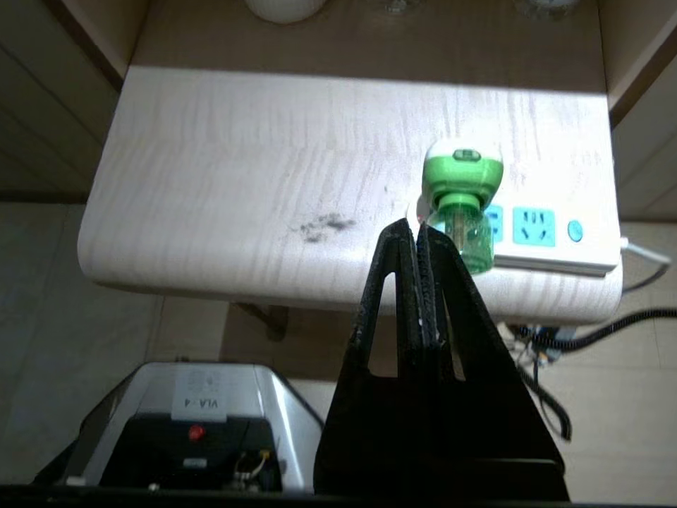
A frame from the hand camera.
(1) Please tell me the depth of the spot at pixel (x=625, y=425) as seen from the camera. Measure in cm.
Solution: 100.9 cm
(2) i need the depth for the power strip seen at (x=542, y=240)
Measure in cm.
Solution: 37.2 cm
(3) Based on this photo, what's the distance between the power strip seen at (x=542, y=240) and the spot at pixel (x=75, y=157), in cm?
Solution: 103.1 cm
(4) At what distance from the camera does the spot at pixel (x=306, y=73) appear, in cm?
Solution: 44.9 cm
